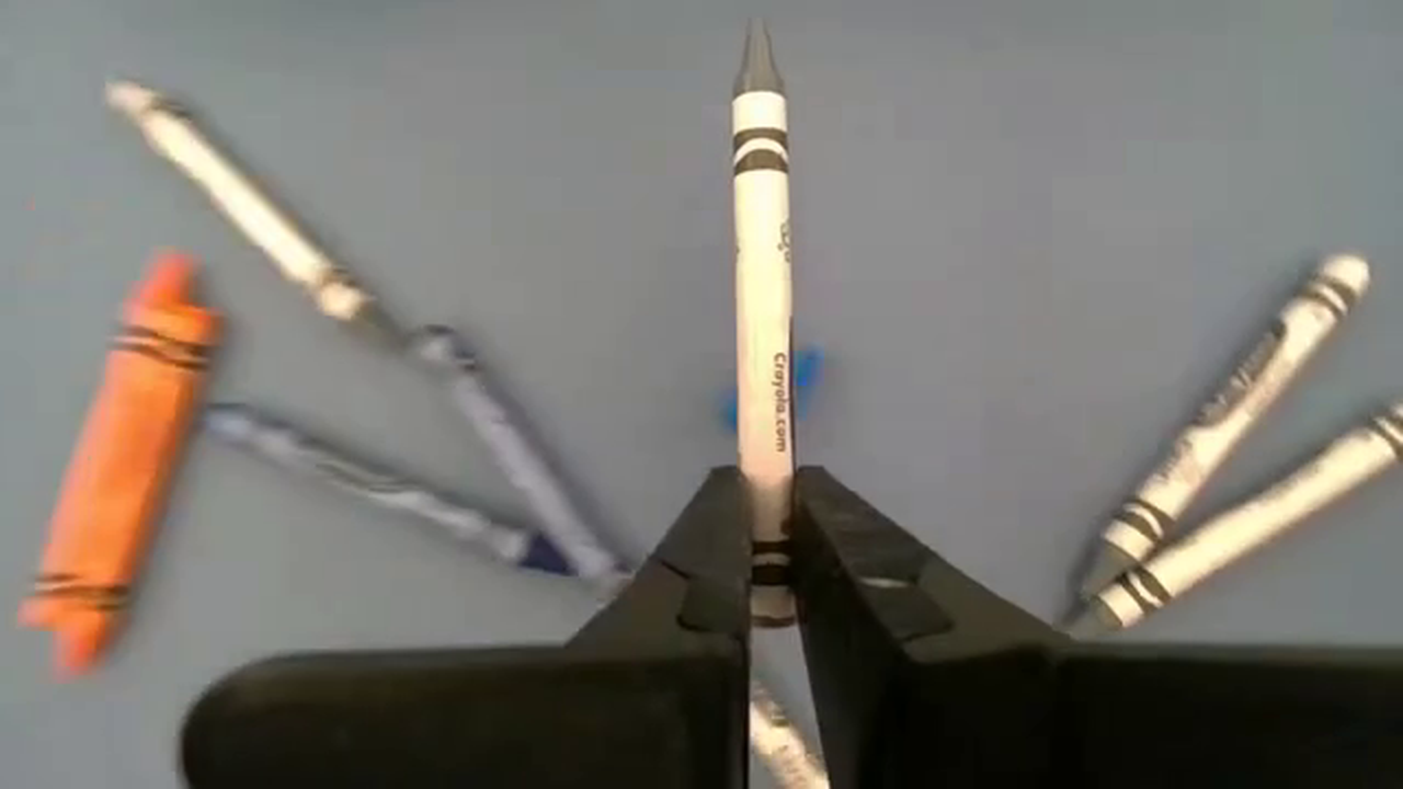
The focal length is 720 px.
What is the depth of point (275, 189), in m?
0.173
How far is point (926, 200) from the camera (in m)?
0.162
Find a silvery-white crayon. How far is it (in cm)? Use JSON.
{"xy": [1318, 307], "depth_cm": 14.9}
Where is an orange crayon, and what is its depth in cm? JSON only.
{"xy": [158, 360], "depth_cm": 16.6}
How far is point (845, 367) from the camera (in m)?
0.162
